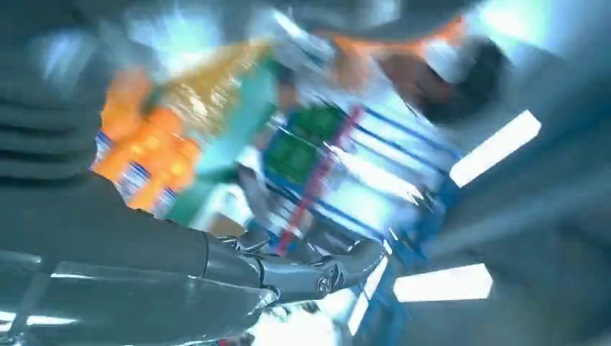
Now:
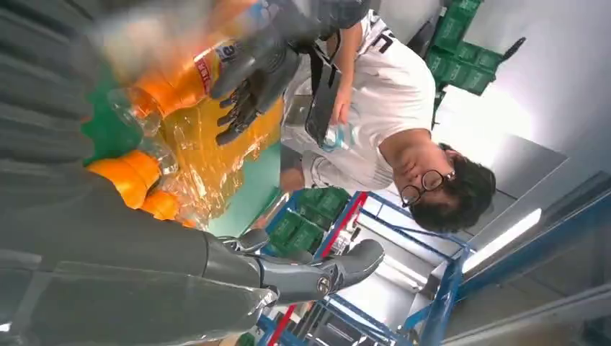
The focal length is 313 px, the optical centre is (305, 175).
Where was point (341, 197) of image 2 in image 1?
[335, 113]
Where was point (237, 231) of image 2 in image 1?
[237, 150]
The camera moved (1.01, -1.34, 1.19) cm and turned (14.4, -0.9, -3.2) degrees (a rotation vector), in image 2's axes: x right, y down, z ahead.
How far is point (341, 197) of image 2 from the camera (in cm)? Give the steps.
Match in image 1: (335, 113)
Lens distortion: small
Corrected for the turn = (335, 113) rotated by (-14.4, 0.9, 3.2) degrees = (341, 194)
Parallax in y = 194 - 197 = -3 px, too small to triangulate
Depth ~ 338.0 cm
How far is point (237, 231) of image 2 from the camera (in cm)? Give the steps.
Match in image 1: (237, 150)
Lens distortion: small
Corrected for the turn = (237, 150) rotated by (-14.4, 0.9, 3.2) degrees = (241, 225)
Parallax in y = 225 - 231 = -6 px, too small to triangulate
Depth ~ 92.6 cm
